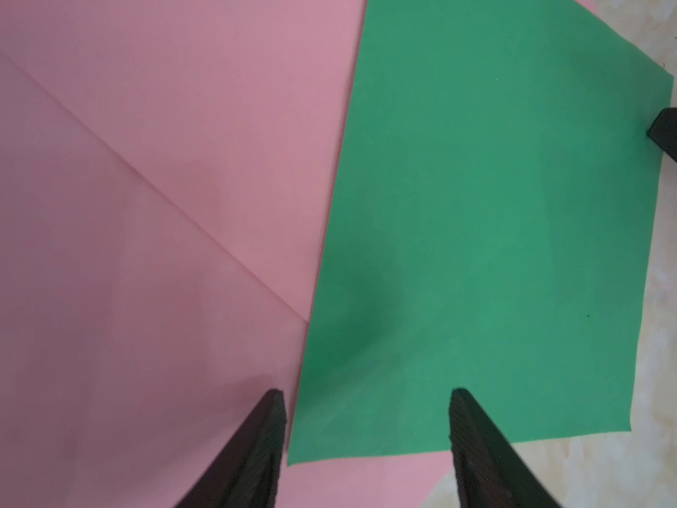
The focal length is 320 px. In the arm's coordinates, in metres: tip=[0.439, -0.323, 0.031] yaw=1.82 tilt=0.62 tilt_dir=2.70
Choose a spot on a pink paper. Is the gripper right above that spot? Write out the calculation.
Pink paper: pixel (192, 46)
Where the gripper would land: (350, 384)
Error right in the image ≈ -0.046 m
Error up in the image ≈ 0.097 m
Image right, in the arm's axes = (cos(yaw), sin(yaw)) = (cos(1.82), sin(1.82)) = (-0.247, 0.969)
Image up, in the arm's axes = (-sin(yaw), cos(yaw)) = (-0.969, -0.247)
Move = error right × image right + error up × image up = -0.046 × (-0.247, 0.969) + 0.097 × (-0.969, -0.247) = (-0.083, -0.069) m
Goal = tip + move = (0.439, -0.323) + (-0.083, -0.069) = (0.356, -0.392) m
Distance to move = √((-0.083)² + (-0.069)²) = 0.108 m
Lined up (within 0.02 m)? 0.108 ≥ 0.02, so no
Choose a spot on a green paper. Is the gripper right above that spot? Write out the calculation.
Green paper: pixel (484, 271)
Where the gripper would land: (350, 384)
Error right in the image ≈ 0.057 m
Error up in the image ≈ 0.033 m
Image right, in the arm's axes = (cos(yaw), sin(yaw)) = (cos(1.82), sin(1.82)) = (-0.247, 0.969)
Image up, in the arm's axes = (-sin(yaw), cos(yaw)) = (-0.969, -0.247)
Move = error right × image right + error up × image up = 0.057 × (-0.247, 0.969) + 0.033 × (-0.969, -0.247) = (-0.046, 0.047) m
Goal = tip + move = (0.439, -0.323) + (-0.046, 0.047) = (0.393, -0.276) m
Distance to move = √((-0.046)² + 0.047²) = 0.066 m
Lined up (within 0.02 m)? 0.066 ≥ 0.02, so no
